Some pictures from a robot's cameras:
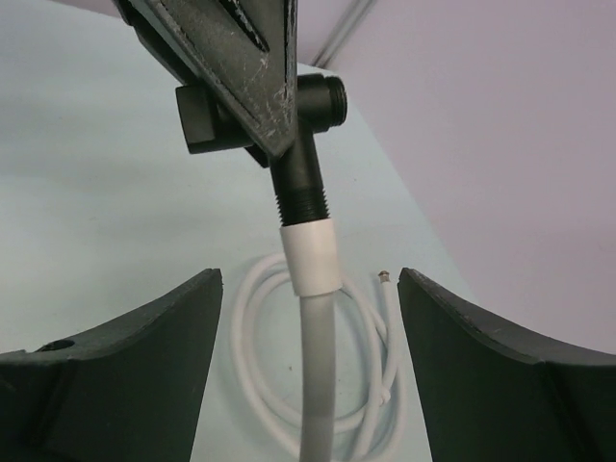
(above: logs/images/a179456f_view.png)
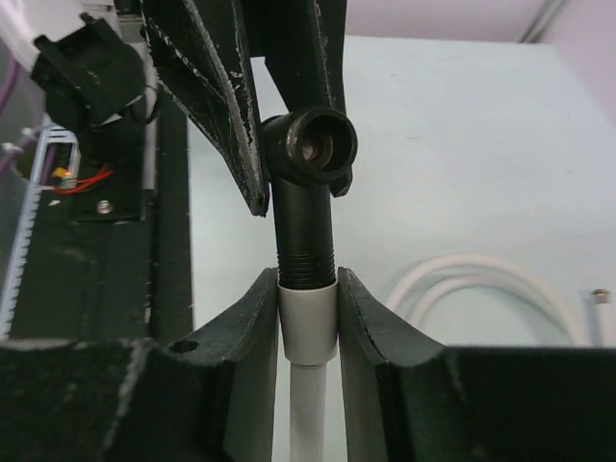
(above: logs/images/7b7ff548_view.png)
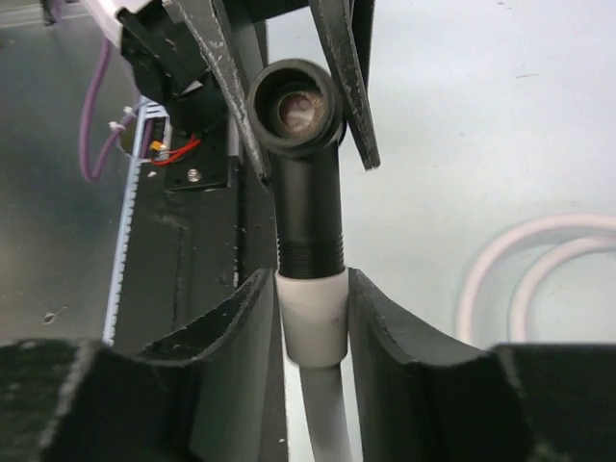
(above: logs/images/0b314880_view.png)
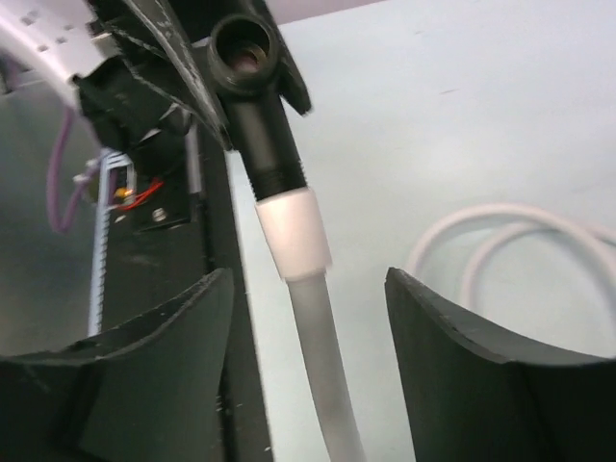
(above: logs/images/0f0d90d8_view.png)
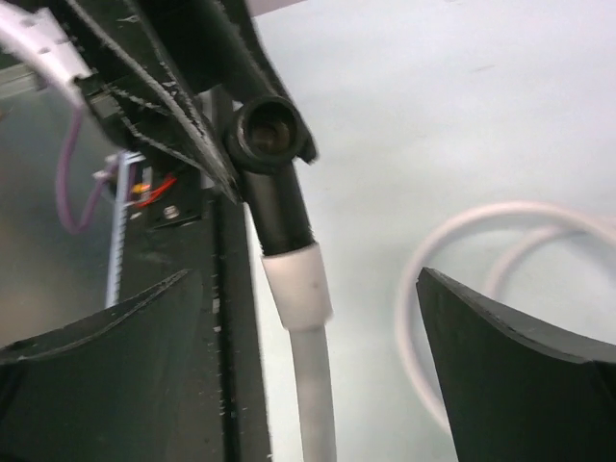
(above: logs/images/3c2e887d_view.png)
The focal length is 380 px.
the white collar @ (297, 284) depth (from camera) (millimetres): 132
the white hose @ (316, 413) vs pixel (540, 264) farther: pixel (540, 264)
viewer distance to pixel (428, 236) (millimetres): 370
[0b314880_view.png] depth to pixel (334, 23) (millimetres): 103
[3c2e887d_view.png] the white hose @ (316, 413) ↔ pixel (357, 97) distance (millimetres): 410
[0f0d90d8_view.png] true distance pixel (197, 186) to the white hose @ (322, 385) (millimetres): 377
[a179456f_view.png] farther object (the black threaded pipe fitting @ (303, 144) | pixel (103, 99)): pixel (103, 99)
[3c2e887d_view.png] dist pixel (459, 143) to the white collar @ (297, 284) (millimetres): 345
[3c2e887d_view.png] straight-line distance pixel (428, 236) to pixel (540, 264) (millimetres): 101
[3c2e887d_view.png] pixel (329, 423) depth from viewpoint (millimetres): 147
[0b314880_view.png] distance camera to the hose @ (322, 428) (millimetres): 130
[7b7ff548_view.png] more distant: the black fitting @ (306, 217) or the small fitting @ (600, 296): small fitting
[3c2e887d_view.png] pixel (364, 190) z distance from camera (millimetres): 411
